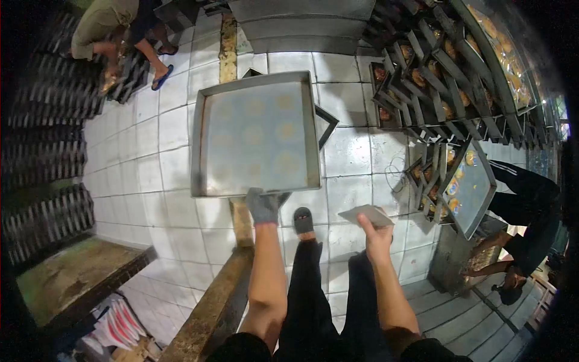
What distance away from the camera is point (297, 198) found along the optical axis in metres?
1.149

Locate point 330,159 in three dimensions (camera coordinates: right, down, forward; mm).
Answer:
(245, -144, 1092)

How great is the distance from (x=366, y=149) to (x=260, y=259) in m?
0.936

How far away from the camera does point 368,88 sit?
1.013m

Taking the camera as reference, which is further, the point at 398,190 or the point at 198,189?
the point at 398,190

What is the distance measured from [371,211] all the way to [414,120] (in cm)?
67.7

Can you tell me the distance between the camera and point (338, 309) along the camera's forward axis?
124.3 cm

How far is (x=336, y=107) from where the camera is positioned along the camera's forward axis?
106.8 cm

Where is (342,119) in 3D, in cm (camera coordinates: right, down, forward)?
(33.1, -39.4, 108.1)

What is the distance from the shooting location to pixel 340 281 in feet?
3.941

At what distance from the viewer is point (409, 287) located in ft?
3.844

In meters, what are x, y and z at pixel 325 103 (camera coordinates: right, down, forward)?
(0.221, -0.486, 1.058)

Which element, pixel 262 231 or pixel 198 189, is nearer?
pixel 262 231

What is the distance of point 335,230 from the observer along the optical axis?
45.43 inches

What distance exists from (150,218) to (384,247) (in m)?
1.605

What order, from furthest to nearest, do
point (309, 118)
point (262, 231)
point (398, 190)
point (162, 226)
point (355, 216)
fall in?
point (162, 226)
point (398, 190)
point (309, 118)
point (262, 231)
point (355, 216)

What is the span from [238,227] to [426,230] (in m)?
1.379

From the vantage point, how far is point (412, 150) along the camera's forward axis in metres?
1.034

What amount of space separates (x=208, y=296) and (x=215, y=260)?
1.992ft

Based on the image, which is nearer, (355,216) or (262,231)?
(355,216)

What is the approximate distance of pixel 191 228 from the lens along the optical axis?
121.3 centimetres

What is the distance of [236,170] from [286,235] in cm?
66.6

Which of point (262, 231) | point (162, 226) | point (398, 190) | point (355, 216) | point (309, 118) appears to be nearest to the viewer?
point (355, 216)
